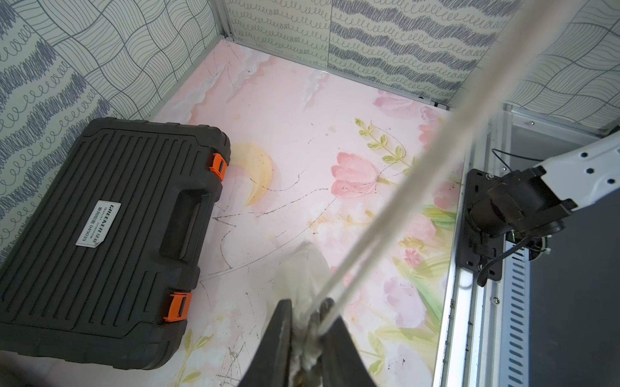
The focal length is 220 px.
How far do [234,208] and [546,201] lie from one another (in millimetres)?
480

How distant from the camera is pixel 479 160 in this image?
48.0 cm

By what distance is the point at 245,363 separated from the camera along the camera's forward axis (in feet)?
1.11

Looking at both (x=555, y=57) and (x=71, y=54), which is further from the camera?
(x=555, y=57)

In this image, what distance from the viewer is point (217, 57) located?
0.61m

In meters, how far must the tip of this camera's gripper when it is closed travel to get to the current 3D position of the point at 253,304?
0.32

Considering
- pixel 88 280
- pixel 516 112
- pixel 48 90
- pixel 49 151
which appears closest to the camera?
pixel 88 280

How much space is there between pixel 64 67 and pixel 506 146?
0.89m

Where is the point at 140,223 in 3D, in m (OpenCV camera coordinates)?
(-0.262, 0.052, 0.346)

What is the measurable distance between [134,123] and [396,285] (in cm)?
56.7

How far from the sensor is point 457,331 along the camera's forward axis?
355mm

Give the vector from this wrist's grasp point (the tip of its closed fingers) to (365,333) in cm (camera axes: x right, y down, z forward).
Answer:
(9.7, 17.0, 25.7)

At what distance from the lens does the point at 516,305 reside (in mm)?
364

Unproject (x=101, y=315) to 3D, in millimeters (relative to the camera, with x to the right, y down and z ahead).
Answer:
(-276, 162, 294)

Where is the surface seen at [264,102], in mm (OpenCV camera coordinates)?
(-105, -204, 549)

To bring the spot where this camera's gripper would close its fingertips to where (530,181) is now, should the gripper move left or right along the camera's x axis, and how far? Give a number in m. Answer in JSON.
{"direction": "right", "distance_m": 0.300}

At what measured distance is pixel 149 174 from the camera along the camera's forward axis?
379mm

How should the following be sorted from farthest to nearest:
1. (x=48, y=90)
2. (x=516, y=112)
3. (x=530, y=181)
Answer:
1. (x=516, y=112)
2. (x=48, y=90)
3. (x=530, y=181)

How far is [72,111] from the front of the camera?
40.9cm

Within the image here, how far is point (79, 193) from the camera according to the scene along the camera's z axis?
0.37 meters

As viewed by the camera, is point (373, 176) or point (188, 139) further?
point (373, 176)

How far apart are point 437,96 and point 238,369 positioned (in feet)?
2.40

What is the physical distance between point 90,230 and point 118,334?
0.16 m

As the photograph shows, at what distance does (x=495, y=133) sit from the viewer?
1.664 ft

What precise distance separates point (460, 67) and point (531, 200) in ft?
1.21

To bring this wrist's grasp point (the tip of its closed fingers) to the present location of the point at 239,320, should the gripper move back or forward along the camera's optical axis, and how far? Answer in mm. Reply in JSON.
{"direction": "forward", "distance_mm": 265}

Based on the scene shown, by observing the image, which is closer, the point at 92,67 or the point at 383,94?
the point at 92,67
